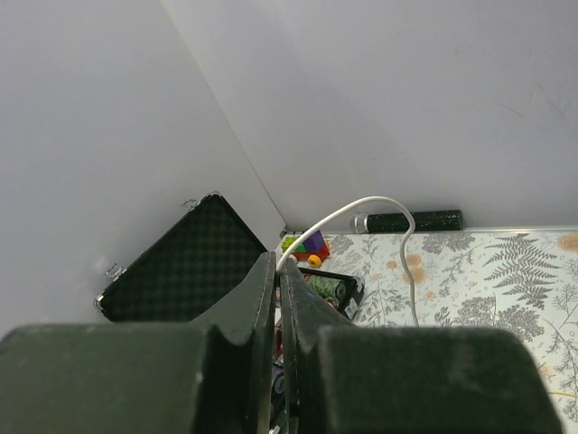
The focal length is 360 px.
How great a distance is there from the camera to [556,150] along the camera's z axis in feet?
1.736

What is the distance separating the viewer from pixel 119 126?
0.614 metres

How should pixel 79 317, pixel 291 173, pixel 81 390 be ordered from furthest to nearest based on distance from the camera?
pixel 291 173 → pixel 79 317 → pixel 81 390

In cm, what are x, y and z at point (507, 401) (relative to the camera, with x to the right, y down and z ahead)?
(1.9, 1.5, 2.9)

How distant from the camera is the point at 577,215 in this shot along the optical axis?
1.897 ft

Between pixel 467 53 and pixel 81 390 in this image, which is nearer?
pixel 81 390

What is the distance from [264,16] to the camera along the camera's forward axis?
0.600 meters

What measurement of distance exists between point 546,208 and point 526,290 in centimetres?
18.0

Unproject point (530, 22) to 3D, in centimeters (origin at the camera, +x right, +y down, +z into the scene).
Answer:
(31.6, -25.1, 44.5)

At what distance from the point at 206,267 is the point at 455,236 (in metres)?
0.469

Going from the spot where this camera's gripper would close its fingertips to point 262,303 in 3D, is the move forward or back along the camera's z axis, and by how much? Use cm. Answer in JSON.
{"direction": "back", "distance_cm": 5.9}

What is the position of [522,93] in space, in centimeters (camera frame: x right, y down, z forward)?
(34.4, -18.1, 50.1)

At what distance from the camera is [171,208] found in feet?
2.266

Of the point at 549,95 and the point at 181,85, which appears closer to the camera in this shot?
the point at 549,95

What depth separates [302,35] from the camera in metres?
0.591

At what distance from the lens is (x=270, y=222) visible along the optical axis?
35.88 inches

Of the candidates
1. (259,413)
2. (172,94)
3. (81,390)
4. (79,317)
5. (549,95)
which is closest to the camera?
(81,390)

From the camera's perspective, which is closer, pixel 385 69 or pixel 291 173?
pixel 385 69

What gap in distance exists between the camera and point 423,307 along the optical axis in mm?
560

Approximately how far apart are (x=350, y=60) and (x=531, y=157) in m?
0.326

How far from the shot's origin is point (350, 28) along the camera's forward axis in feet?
1.798

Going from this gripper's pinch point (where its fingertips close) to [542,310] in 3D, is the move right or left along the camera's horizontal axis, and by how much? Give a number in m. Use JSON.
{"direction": "right", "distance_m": 0.353}

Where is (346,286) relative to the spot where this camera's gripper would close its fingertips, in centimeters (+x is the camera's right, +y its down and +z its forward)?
(11.4, 9.7, 47.1)

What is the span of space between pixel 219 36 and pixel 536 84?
20.79 inches

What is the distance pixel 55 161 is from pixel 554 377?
2.398 ft

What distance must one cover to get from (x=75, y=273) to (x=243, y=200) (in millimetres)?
392

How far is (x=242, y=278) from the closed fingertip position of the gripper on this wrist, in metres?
0.590
